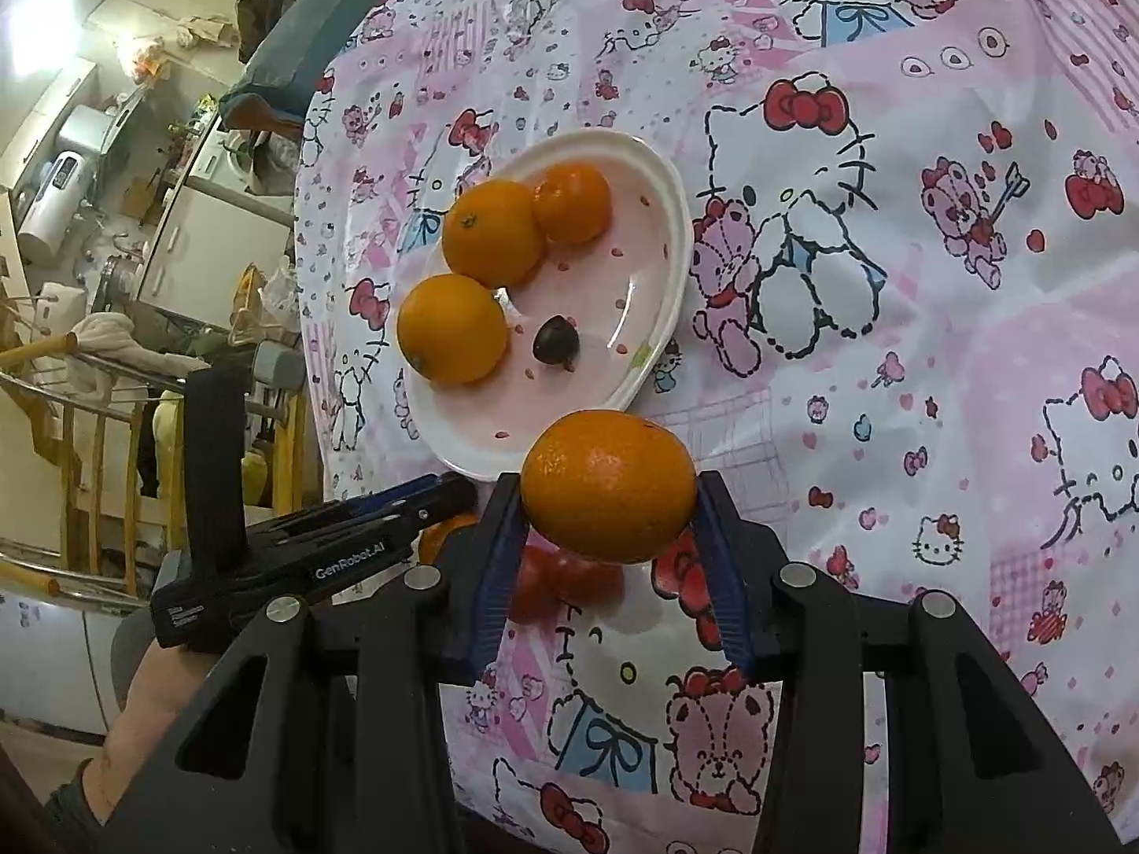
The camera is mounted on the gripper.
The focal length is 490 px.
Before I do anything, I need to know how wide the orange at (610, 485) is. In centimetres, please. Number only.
4.0
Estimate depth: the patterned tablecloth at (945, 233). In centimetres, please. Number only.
15.0
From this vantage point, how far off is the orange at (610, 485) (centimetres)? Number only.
9.8
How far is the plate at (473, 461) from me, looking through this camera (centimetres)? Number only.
23.0
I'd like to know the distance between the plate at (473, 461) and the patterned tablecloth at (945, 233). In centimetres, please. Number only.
23.4
